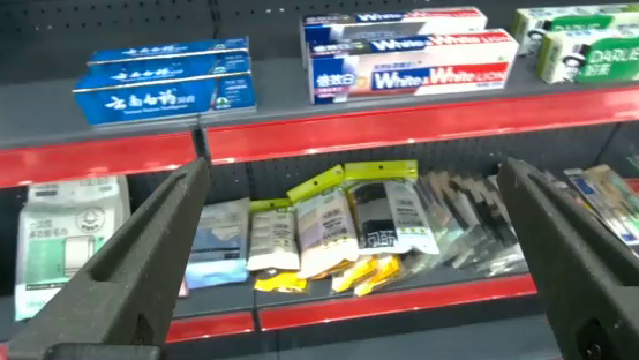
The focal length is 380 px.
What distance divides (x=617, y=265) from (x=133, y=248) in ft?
0.361

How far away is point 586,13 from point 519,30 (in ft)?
0.269

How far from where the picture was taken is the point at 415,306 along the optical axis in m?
0.695

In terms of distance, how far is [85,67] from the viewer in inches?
20.52

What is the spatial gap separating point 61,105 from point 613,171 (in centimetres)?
110.0

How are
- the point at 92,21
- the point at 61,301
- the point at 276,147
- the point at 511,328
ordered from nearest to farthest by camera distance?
the point at 61,301 → the point at 276,147 → the point at 92,21 → the point at 511,328

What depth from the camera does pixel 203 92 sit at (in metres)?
0.407

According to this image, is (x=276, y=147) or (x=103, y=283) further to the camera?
(x=276, y=147)

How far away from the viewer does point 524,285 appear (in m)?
0.694

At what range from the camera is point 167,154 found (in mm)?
412

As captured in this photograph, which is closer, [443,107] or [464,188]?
[443,107]

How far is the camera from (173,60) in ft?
1.388

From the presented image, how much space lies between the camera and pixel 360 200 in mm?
743

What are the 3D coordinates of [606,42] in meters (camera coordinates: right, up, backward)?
(0.309, 0.149, -0.412)

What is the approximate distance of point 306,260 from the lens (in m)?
0.711

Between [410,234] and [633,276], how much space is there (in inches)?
23.69

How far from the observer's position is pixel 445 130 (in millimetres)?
423

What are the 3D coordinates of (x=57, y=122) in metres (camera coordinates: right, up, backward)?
(-0.291, 0.063, -0.425)

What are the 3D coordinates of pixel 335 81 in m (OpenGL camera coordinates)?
(0.016, 0.105, -0.407)

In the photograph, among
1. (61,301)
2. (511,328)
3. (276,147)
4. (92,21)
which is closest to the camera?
(61,301)

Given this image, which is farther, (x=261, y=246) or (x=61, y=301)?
(x=261, y=246)

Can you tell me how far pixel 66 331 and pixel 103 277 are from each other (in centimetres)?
1.6

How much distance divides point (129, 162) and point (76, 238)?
399 millimetres
